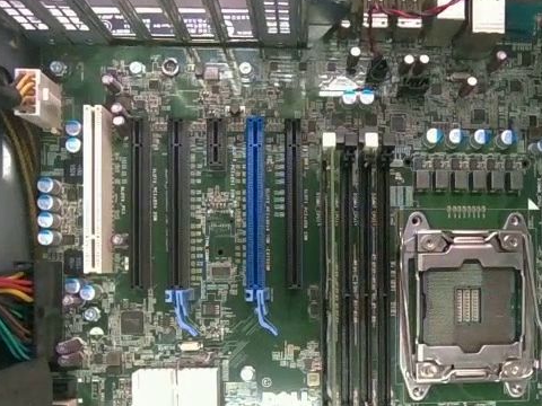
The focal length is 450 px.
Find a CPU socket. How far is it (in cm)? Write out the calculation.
Pixel: (470, 324)
Endpoints: (468, 231), (473, 382)
Apparent size = √((473 − 468)² + (382 − 231)²) = 151 px
Actual size ≈ 8.3 cm
Distance from the camera = focal length × actual size / apparent size = 450 × 8.3 / 151 = 24.7 cm
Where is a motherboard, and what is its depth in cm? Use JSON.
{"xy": [337, 229], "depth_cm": 24.4}
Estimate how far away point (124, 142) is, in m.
0.240
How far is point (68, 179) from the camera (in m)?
0.236
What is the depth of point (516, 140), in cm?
25.0
